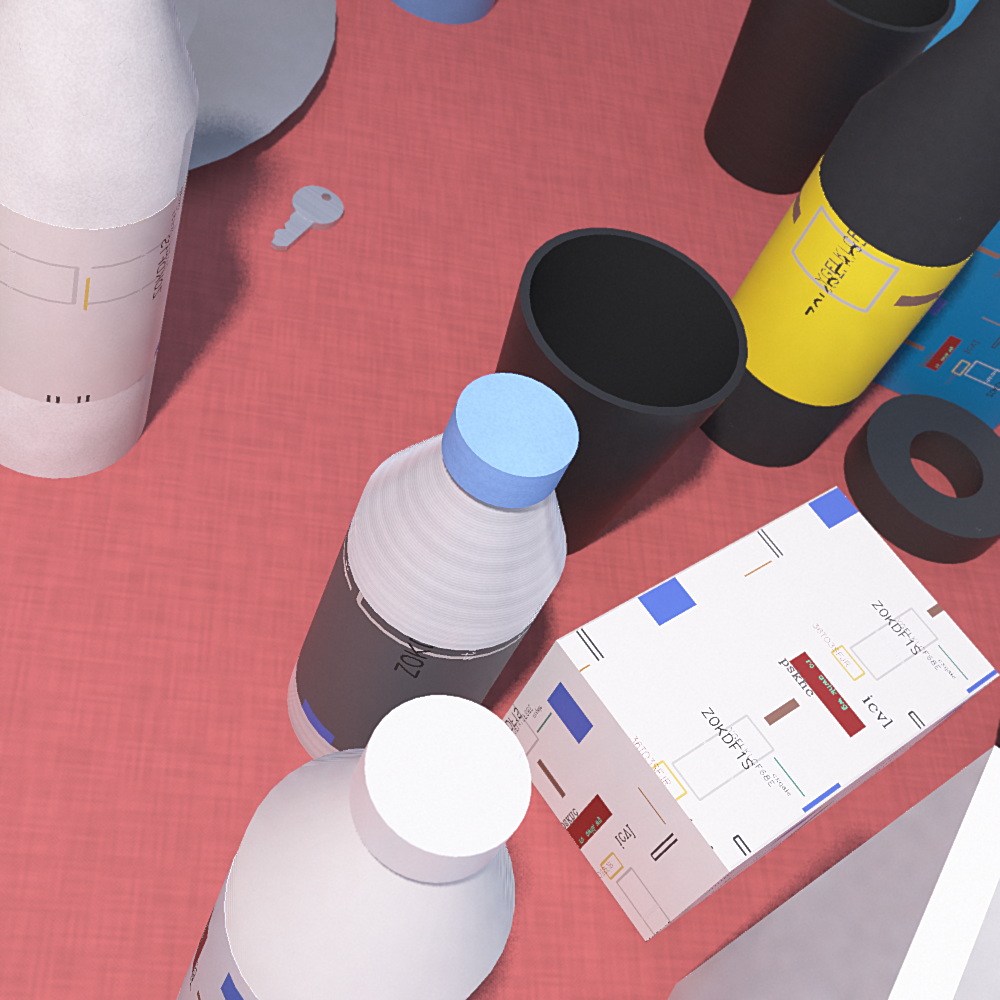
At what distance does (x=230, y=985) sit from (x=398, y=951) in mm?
54

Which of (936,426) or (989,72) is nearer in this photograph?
(989,72)

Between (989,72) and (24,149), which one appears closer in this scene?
(24,149)

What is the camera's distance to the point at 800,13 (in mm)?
580

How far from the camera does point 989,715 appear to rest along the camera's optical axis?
0.524m

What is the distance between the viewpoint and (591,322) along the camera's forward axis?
1.600ft

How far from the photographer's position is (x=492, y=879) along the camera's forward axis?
275mm

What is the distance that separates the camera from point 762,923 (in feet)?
1.251

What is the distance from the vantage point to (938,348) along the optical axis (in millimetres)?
582

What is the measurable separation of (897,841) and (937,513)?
9.94 inches

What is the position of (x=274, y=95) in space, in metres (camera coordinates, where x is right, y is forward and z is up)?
(-0.090, 0.576, 0.161)

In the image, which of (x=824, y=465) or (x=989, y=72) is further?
(x=824, y=465)

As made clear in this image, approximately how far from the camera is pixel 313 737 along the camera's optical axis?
43.0 centimetres

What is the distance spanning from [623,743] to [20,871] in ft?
0.553

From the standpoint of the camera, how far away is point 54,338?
0.409 metres

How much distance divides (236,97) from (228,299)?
0.096m

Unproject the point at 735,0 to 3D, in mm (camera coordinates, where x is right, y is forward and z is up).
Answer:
(120, 737, 255)
